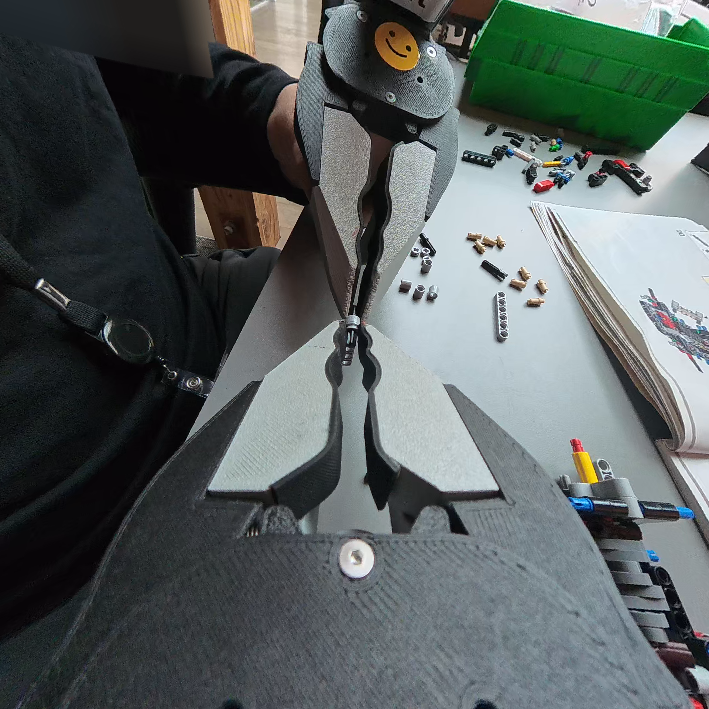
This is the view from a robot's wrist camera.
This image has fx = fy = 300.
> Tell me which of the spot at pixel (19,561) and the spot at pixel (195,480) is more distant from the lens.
spot at pixel (19,561)
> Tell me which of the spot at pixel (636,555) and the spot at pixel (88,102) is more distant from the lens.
spot at pixel (88,102)
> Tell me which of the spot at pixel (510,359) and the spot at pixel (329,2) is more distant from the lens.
spot at pixel (329,2)
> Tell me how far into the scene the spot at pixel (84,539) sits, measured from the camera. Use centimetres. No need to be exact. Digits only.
18
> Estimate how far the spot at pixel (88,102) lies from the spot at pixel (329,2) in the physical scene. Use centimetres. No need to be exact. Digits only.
126
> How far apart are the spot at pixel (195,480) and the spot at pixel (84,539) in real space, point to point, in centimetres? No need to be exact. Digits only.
20
